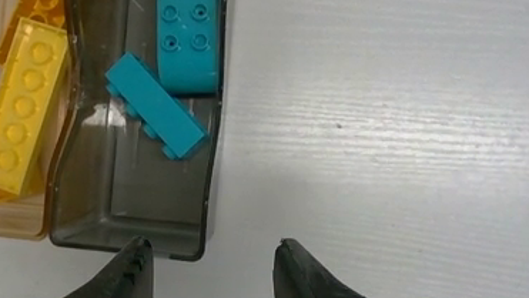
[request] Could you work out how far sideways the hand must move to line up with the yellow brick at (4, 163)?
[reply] Left: 11.8 cm
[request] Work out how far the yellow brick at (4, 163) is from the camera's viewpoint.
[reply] 31.5 cm
